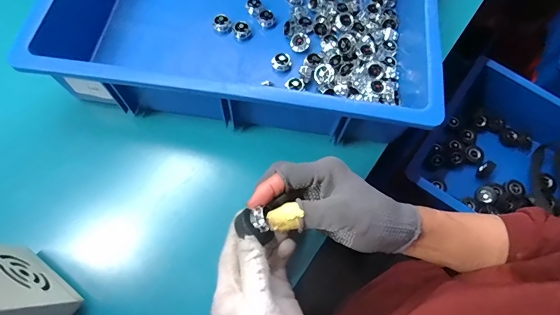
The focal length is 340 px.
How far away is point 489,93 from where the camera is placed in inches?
26.87

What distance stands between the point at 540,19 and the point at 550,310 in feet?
3.479

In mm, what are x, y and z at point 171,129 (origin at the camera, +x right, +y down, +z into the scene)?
(-147, -38, 456)

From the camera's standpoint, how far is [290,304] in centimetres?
32.0

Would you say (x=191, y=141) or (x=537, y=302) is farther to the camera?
(x=191, y=141)

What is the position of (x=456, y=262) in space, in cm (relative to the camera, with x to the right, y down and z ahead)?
(18.9, 11.3, 36.3)

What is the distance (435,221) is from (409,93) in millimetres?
167

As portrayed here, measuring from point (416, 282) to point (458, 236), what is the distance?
0.104 meters

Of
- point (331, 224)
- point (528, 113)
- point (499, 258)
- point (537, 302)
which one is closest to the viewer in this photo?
point (537, 302)

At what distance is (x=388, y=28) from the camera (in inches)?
18.32

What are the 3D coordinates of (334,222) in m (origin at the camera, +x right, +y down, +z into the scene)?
(0.050, 0.059, 0.307)

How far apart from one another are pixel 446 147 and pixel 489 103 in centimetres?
13.4

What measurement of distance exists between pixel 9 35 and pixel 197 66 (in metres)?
0.267

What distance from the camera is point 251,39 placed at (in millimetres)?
473

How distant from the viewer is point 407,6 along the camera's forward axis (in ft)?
1.547

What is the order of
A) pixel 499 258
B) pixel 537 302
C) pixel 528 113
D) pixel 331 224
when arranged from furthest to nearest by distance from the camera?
pixel 528 113 > pixel 499 258 > pixel 331 224 > pixel 537 302

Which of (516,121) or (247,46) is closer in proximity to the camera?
(247,46)

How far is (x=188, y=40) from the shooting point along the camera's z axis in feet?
1.564

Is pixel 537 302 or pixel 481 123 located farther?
pixel 481 123

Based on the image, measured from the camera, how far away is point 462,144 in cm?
68.3

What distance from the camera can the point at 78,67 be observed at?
33.9 centimetres

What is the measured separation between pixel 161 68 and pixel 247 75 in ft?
0.374

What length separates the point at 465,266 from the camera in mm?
365
